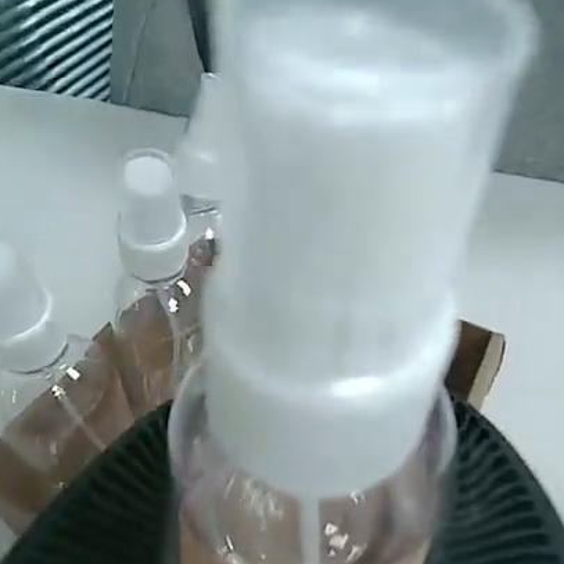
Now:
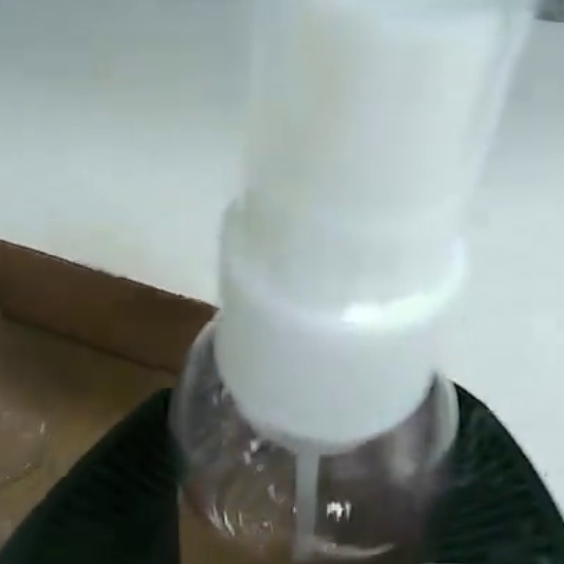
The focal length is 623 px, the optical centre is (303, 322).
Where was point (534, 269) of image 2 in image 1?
[549, 329]
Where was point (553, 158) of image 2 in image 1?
out of view
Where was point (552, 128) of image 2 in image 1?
out of view
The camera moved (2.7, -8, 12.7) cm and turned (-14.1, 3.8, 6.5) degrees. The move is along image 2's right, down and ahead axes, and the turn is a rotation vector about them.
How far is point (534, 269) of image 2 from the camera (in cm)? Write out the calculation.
In image 1: (549, 329)
Lens distortion: small
Corrected for the turn = (549, 329) rotated by (14.1, -3.8, -6.5) degrees = (500, 149)
Disparity in y = 149 − 269 = -120 px
Pixels from centre = 149 − 322 = -173 px
Depth = (focal length × move down − pixels from centre × move ahead) ÷ disparity = (623 × (-8) − (-173) × 12.7) ÷ (-120) = (-4984 − (-2197.1)) ÷ (-120) = -2786.9 ÷ (-120) = 23.2 cm
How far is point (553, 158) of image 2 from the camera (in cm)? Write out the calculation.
In image 1: out of view, so can't triangulate
Estimated depth ≈ 26.1 cm
